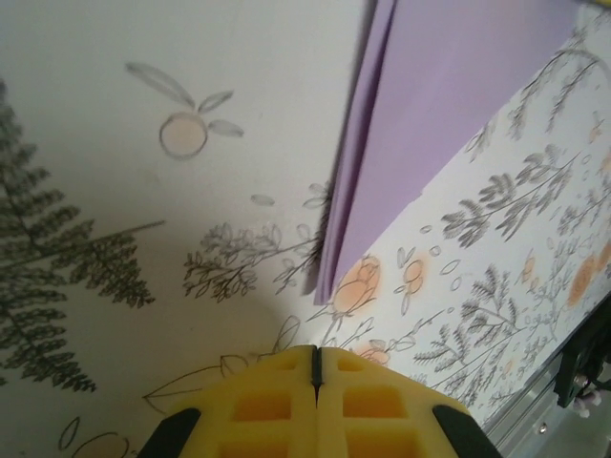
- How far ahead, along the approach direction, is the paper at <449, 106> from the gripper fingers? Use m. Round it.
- 0.05 meters
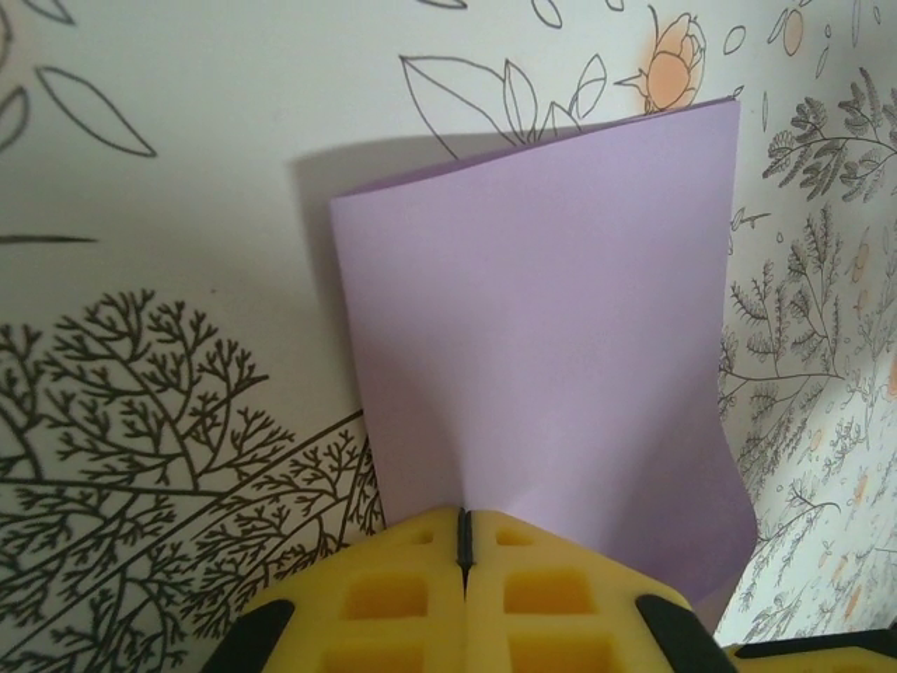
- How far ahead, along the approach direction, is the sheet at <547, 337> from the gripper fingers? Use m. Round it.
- 0.02 meters
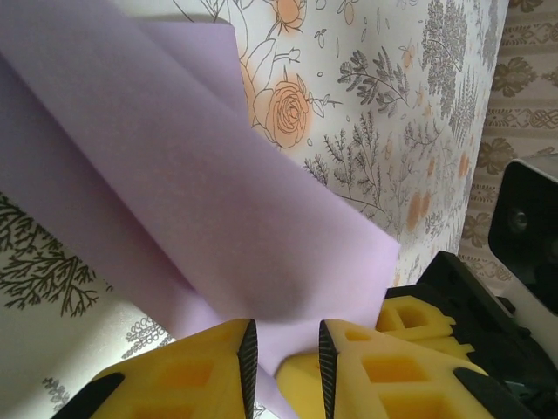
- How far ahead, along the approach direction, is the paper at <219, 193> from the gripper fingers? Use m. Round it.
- 0.01 meters
